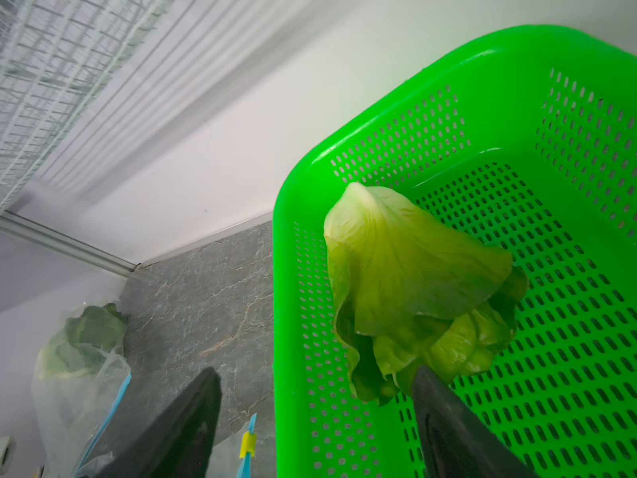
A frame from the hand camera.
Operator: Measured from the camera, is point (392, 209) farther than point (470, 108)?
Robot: no
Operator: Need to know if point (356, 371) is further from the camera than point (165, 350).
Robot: no
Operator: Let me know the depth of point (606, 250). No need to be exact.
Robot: It's roughly 19 cm from the lens.
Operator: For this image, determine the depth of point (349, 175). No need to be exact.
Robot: Estimated at 29 cm.
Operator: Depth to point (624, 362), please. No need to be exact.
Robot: Close to 17 cm.
